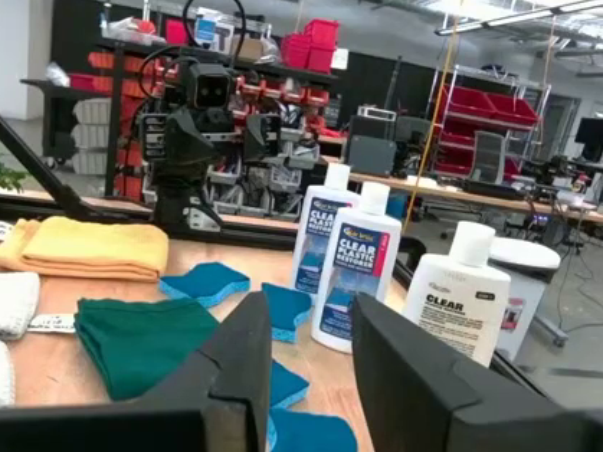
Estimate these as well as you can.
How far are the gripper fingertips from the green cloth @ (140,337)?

34.0 cm away.

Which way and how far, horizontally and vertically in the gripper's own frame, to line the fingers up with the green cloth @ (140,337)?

It's 12.7 cm left and 17.6 cm down in the gripper's frame.

